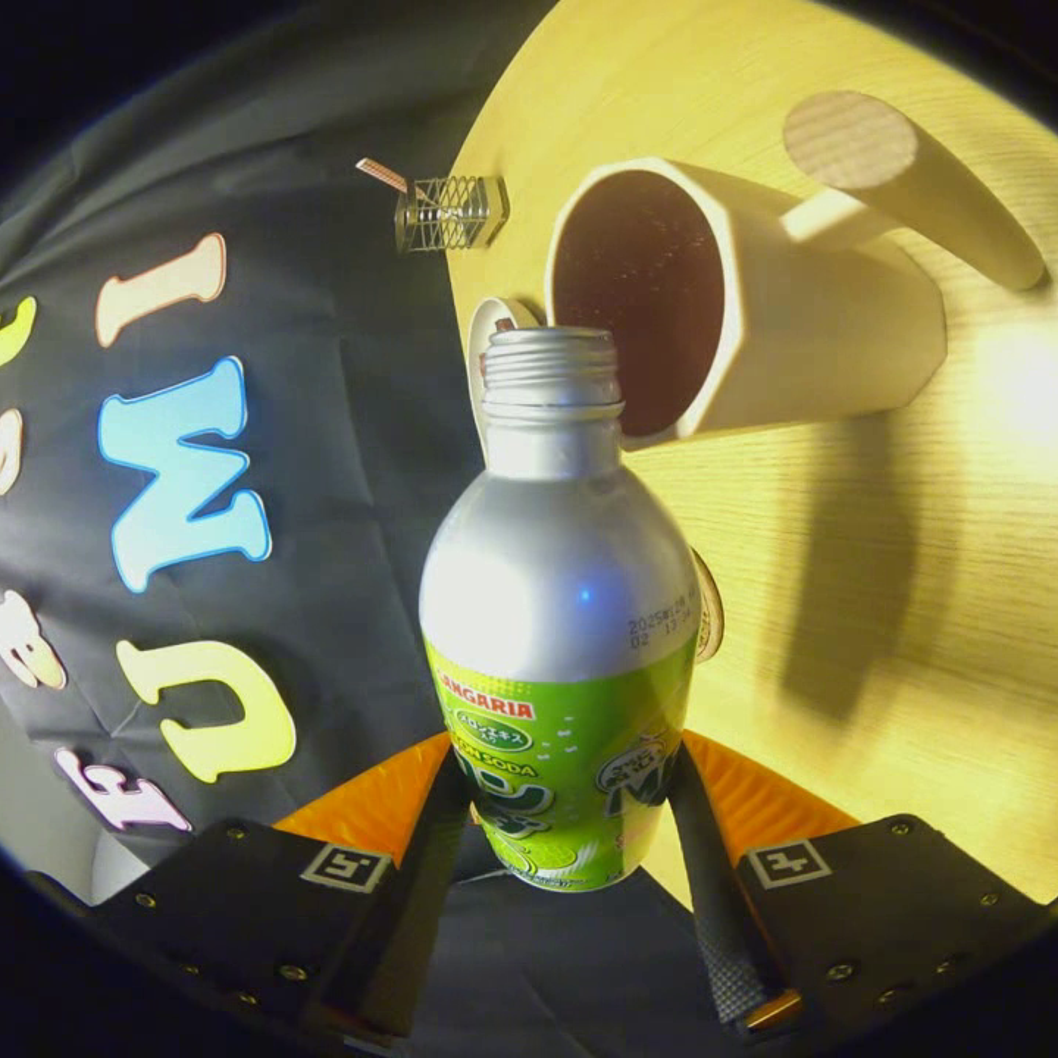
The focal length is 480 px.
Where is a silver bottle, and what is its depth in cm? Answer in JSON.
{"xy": [559, 597], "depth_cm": 8.2}
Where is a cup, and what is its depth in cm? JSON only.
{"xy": [773, 321], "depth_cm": 8.4}
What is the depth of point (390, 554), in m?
0.69
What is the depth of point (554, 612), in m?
0.08
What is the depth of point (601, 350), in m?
0.08
